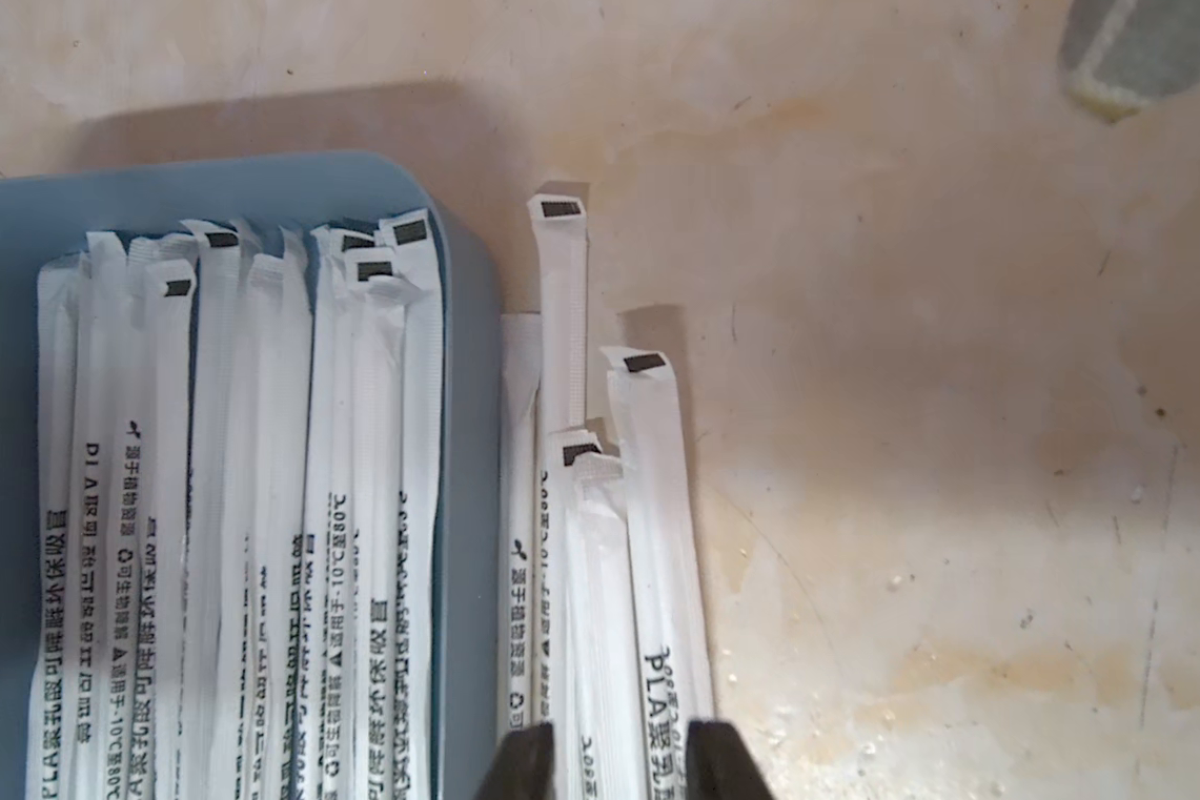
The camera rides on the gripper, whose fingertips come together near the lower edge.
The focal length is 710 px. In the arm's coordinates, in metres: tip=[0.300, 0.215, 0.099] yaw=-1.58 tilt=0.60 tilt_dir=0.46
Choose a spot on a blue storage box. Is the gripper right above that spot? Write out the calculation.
Blue storage box: pixel (299, 192)
Spot straight below the gripper: (707, 624)
Gap right in the picture: about -0.107 m
Gap up in the picture: about 0.105 m
Picture right, in the arm's axes = (cos(yaw), sin(yaw)) = (cos(-1.58), sin(-1.58)) = (-0.009, -1.000)
Picture up, in the arm's axes = (-sin(yaw), cos(yaw)) = (1.000, -0.009)
Move = gap right * picture right + gap up * picture up = -0.107 * (-0.009, -1.000) + 0.105 * (1.000, -0.009) = (0.106, 0.106) m
Goal = tip + move = (0.300, 0.215) + (0.106, 0.106) = (0.406, 0.321) m
Distance to move = sqrt(0.106^2 + 0.106^2) = 0.150 m
Lined up (within 0.02 m)? 0.150 >= 0.02, so no
